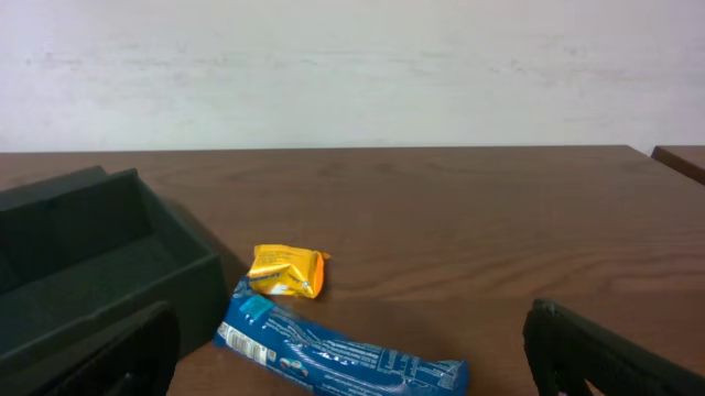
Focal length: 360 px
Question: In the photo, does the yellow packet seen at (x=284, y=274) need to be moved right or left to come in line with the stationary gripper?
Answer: right

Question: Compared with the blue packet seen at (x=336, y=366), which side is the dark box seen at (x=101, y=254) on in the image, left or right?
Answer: left

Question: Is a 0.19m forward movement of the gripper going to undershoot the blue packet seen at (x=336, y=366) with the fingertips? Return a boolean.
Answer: false

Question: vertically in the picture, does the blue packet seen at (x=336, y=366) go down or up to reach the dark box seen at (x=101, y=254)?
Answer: up

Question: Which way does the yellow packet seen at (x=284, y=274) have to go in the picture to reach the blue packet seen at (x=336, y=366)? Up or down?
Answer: down

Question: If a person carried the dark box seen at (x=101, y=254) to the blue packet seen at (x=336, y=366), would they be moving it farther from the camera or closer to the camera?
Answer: closer

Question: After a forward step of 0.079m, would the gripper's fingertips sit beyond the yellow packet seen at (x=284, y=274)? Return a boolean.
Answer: false

